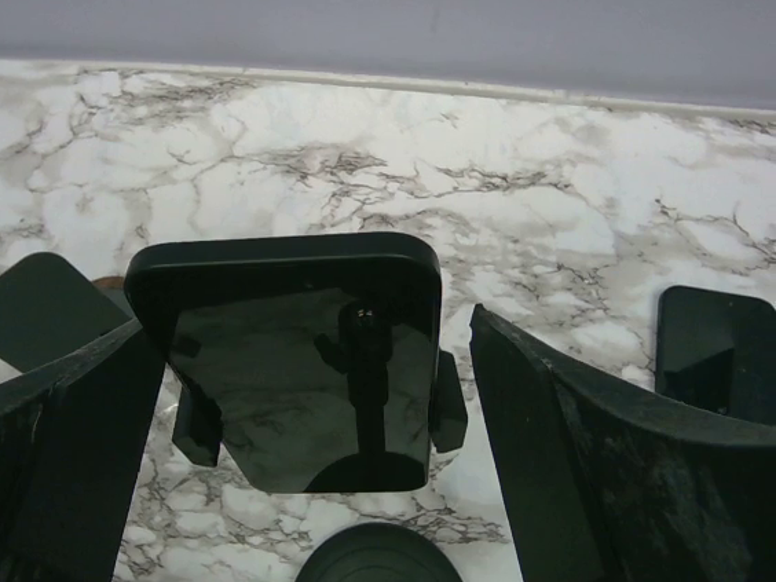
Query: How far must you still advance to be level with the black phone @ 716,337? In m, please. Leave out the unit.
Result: 0.104
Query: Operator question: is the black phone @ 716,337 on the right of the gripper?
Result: Yes
